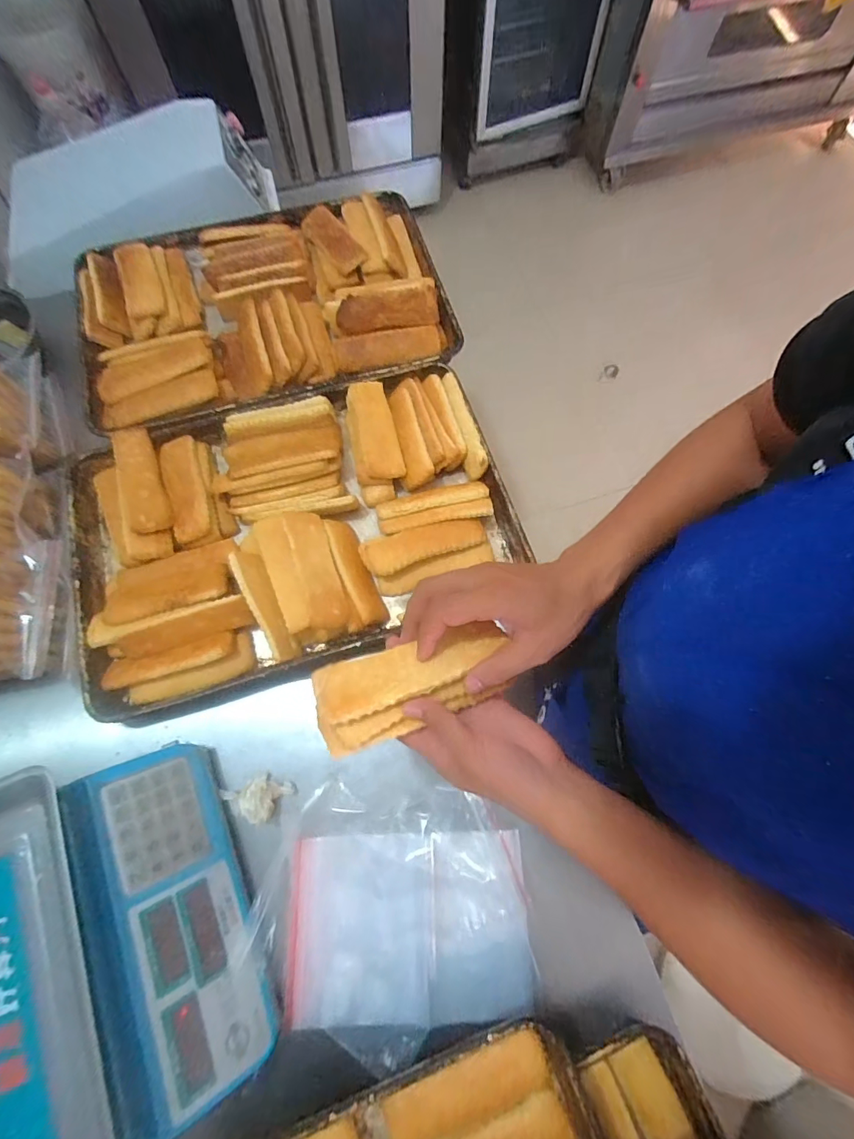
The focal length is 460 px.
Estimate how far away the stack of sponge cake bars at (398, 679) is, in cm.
38.1
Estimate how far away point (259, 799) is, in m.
0.54
